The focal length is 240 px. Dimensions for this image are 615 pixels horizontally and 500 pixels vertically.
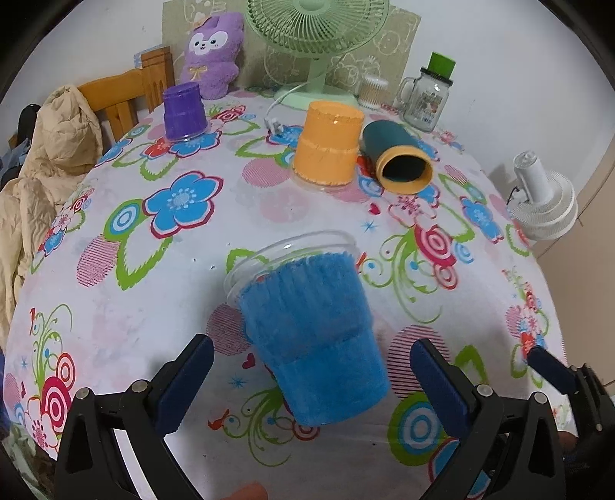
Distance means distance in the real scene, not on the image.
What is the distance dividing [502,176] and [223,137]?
35.48 inches

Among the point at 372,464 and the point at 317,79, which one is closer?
the point at 372,464

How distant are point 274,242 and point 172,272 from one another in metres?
0.09

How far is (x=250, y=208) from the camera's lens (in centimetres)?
20.7

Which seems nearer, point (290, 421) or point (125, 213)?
point (290, 421)

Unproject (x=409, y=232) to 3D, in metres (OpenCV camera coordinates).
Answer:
(0.100, -0.036, 0.219)

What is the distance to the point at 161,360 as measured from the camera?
0.13 meters

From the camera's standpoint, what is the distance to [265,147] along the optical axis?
0.882 feet

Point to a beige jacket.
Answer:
(42, 165)

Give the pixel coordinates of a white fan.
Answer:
(542, 204)

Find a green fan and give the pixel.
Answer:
(319, 50)

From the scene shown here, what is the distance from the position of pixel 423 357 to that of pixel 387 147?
0.21m

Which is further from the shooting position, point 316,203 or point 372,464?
point 316,203

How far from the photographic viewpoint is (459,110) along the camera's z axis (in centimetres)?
44.9

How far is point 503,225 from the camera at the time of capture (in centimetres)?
26.9

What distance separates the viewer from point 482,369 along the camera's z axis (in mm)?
149

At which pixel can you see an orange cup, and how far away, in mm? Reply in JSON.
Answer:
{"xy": [327, 148], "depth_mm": 196}

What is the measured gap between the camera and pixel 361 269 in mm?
187

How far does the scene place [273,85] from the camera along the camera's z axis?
44.7 cm

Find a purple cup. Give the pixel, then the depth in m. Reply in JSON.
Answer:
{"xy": [183, 112], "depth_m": 0.232}

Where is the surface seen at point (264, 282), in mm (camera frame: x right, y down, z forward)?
(-19, 6, 98)

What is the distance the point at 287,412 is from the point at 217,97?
1.774 ft

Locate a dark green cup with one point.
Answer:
[396,158]
